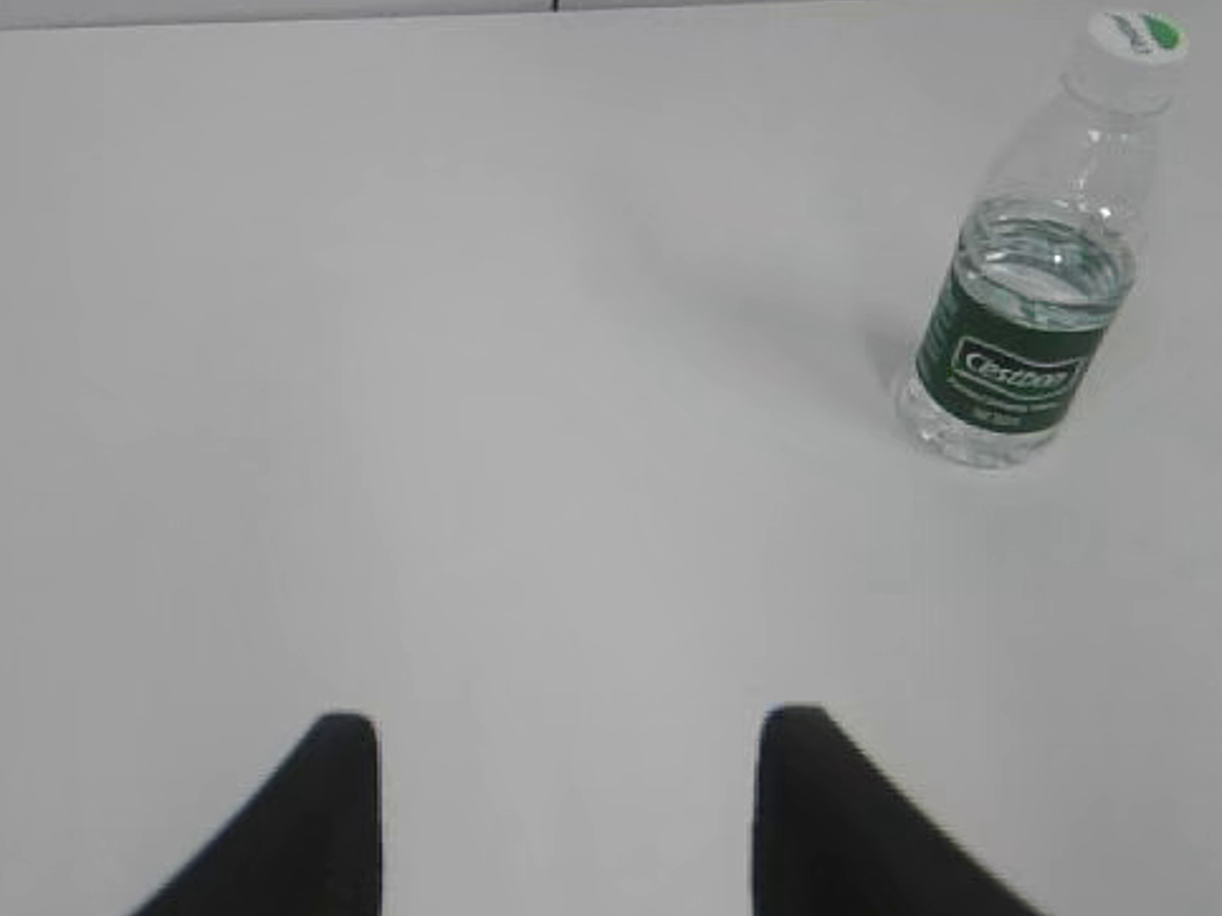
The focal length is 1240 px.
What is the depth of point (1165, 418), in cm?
51.0
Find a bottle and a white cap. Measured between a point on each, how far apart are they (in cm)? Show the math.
Bottle: at (1051, 239), depth: about 42.6 cm
White cap: at (1129, 54), depth: about 39.7 cm
Offset across the image: about 5.5 cm
Depth offset = 42.6 - 39.7 = 2.9 cm
Distance = sqrt(offset across the image^2 + depth offset^2) = sqrt(5.5^2 + 2.9^2) = 6.2 cm
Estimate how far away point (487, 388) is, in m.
0.515
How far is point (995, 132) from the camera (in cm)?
64.9
